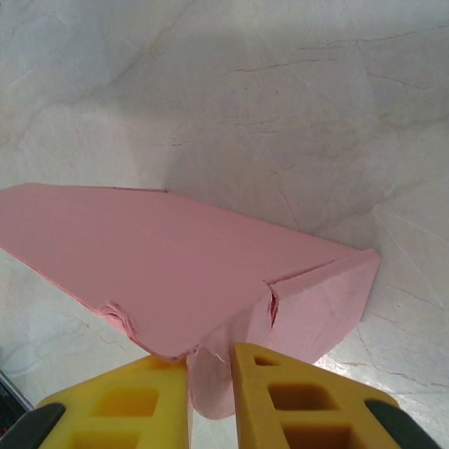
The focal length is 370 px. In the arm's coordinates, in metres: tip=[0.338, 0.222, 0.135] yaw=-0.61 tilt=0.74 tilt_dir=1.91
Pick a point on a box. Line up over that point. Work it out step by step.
Box: pixel (154, 262)
Spot straight below the gripper: (211, 364)
Error right in the picture ≈ -0.030 m
Error up in the picture ≈ 0.022 m
Picture right, in the arm's axes = (cos(yaw), sin(yaw)) = (cos(-0.61), sin(-0.61)) = (0.820, -0.573)
Picture up, in the arm's axes = (-sin(yaw), cos(yaw)) = (0.573, 0.820)
Move = error right · picture right + error up · picture up = -0.030 · (0.820, -0.573) + 0.022 · (0.573, 0.820) = (-0.012, 0.035) m
Goal = tip + move = (0.338, 0.222) + (-0.012, 0.035) = (0.326, 0.257) m
Length of the move = √((-0.012)² + 0.035²) = 0.037 m
Lined up already (within 0.02 m)? 0.037 ≥ 0.02, so no
